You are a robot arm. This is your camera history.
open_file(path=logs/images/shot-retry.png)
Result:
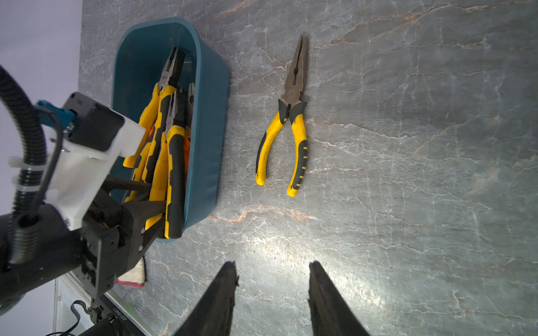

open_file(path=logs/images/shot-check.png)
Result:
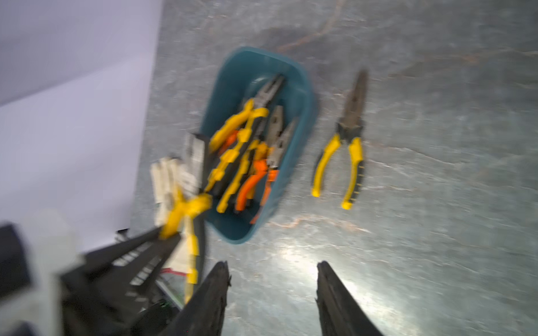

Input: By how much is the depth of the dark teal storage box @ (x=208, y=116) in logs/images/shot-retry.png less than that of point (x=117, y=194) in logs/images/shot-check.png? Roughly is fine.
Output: 14in
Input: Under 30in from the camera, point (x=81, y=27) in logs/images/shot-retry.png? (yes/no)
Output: Yes
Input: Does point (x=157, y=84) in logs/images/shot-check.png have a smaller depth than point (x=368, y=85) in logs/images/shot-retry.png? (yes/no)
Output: No
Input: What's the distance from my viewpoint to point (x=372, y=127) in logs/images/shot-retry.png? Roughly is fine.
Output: Approximately 7in
